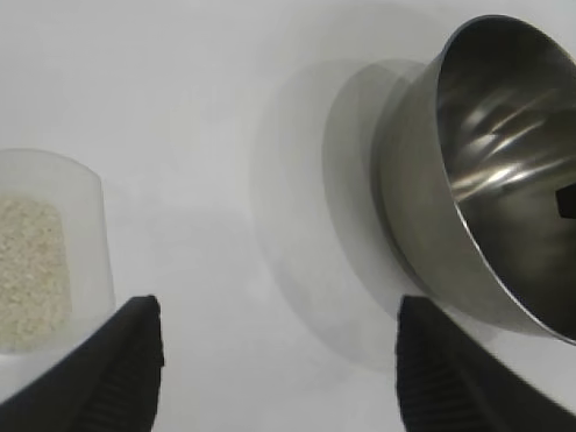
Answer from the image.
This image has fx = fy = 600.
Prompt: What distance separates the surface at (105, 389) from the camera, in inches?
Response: 3.4 in

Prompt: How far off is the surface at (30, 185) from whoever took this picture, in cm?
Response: 26.2 cm

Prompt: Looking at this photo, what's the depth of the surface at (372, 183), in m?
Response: 0.410 m

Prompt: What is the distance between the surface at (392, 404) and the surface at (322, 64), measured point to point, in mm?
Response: 229 mm

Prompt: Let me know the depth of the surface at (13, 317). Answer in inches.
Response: 8.5 in

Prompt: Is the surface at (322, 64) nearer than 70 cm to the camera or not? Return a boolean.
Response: True

